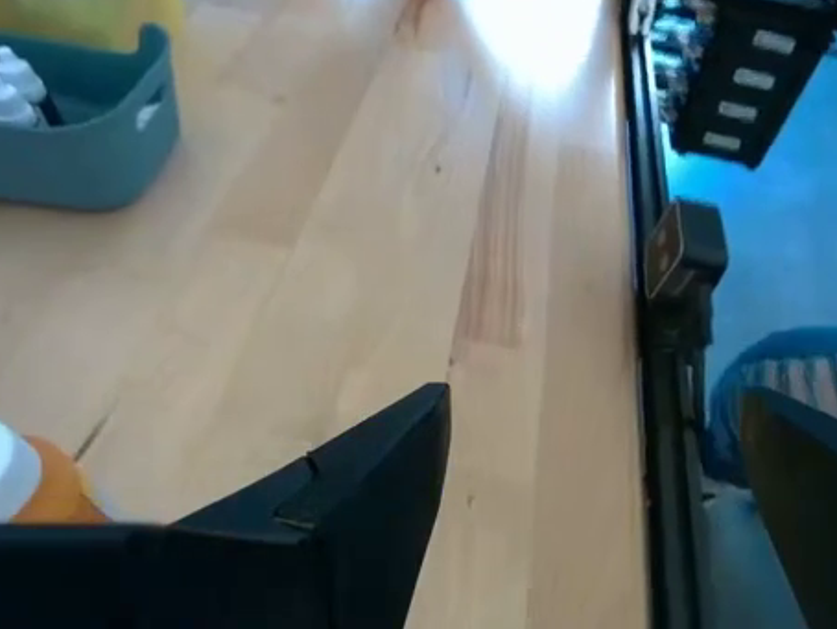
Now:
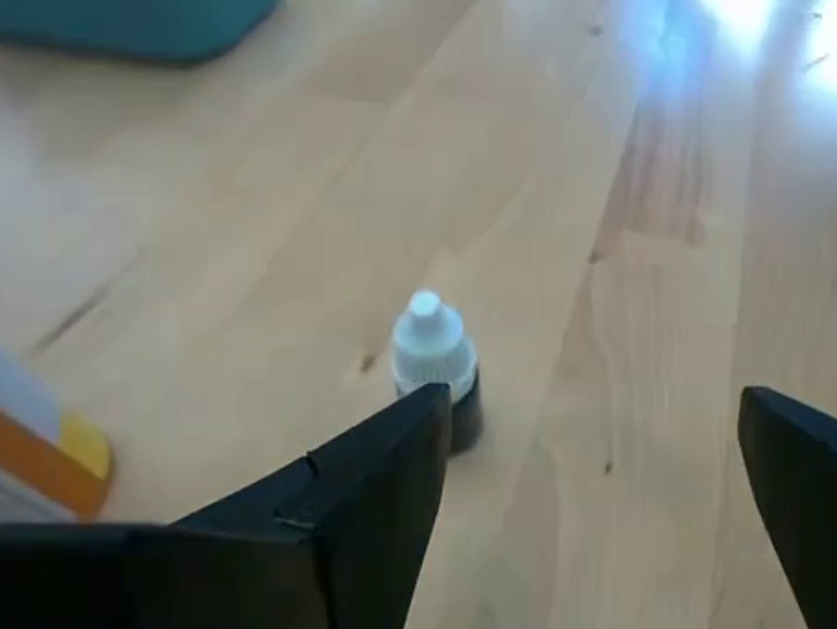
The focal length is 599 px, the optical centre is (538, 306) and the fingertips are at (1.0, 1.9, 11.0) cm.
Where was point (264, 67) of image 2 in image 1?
[176, 208]
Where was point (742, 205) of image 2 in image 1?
[544, 314]
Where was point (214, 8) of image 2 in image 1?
[125, 162]
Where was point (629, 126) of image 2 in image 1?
[468, 255]
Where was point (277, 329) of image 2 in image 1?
[245, 434]
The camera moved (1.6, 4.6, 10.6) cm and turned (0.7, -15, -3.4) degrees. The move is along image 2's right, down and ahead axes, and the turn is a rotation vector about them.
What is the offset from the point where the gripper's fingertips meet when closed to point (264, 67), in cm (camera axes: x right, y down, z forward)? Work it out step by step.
Same point in image 1: (176, 208)
Lens distortion: small
Corrected for the turn = (176, 208) rotated by (-0.7, 15, 3.4) degrees = (370, 211)
Shift in y = 211 − 67 = 144 px
Pixels from centre = 211 − 306 = -95 px
Depth = (focal length × move down − pixels from centre × move ahead) ÷ shift = (599 × 4.6 − (-95) × 10.6) ÷ 144 = (2755.4 − (-1007)) ÷ 144 = 3762.4 ÷ 144 = 26.1 cm
Right of the camera ≈ -12.1 cm
Down from the camera ≈ -10.6 cm
From the fingertips = (right, down, depth) − fingertips = (-12.1, -10.6, 26.1) − (1.0, 1.9, 11.0) = (-13.1, -12.5, 15.1) cm
If I closed now, would that point be between the fingertips? no
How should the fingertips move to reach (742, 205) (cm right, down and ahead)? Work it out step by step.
Same point in image 1: (544, 314)
Lens distortion: small
Corrected for the turn = (544, 314) rotated by (-0.7, 15, 3.4) degrees = (704, 327)
Shift in y = 327 − 205 = 122 px
Pixels from centre = 327 − 306 = 21 px
Depth = (focal length × move down − pixels from centre × move ahead) ÷ shift = (599 × 4.6 − 21 × 10.6) ÷ 122 = (2755.4 − 222.6) ÷ 122 = 2532.8 ÷ 122 = 20.8 cm
Right of the camera = (x − centre x) × depth ÷ focal length = (742 − 538) × 20.8 ÷ 599 = 7.1 cm
Down from the camera = (y − centre y) × depth ÷ focal length = (205 − 306) × 20.8 ÷ 599 = -3.5 cm
From the fingertips = (right, down, depth) − fingertips = (7.1, -3.5, 20.8) − (1.0, 1.9, 11.0) = (6.1, -5.4, 9.8) cm
If I closed now, would that point be between the fingertips? no
